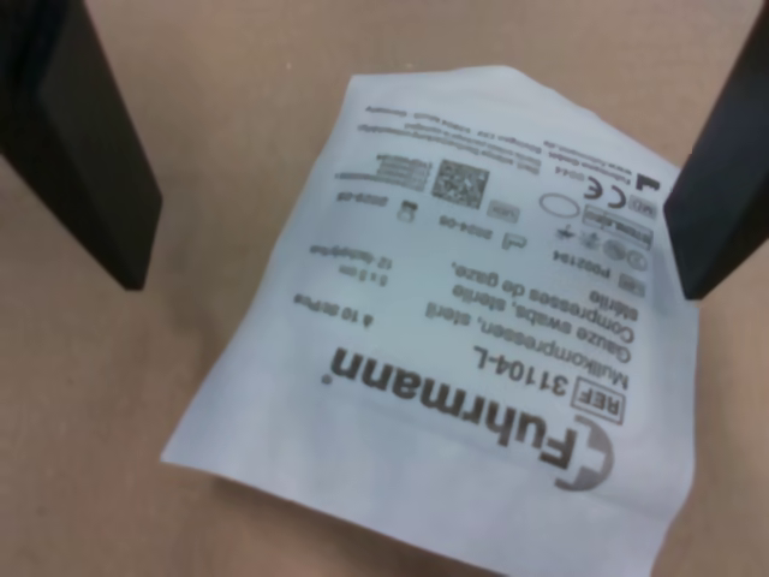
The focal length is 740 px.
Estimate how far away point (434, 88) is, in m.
0.138
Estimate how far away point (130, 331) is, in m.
0.132
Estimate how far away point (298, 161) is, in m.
0.157
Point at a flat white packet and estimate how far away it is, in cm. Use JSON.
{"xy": [469, 350], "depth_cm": 11.0}
